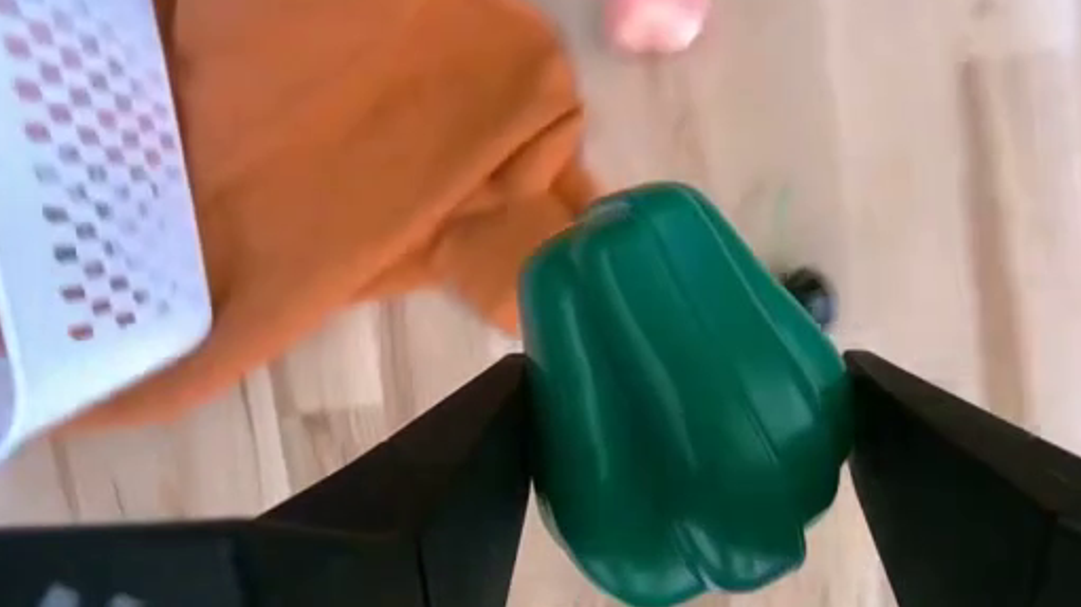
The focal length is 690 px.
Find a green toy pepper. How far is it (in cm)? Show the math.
Pixel: (682, 381)
Edges: (674, 183), (705, 592)
Size in the image = sqrt((705 - 674)**2 + (592 - 183)**2) = 410 px
Physical size ~ 5.4 cm
Depth = focal length * physical size / size in the image = 690 * 5.4 / 410 = 9.1 cm
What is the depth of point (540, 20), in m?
0.234
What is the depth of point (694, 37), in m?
0.244
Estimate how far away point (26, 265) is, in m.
0.174
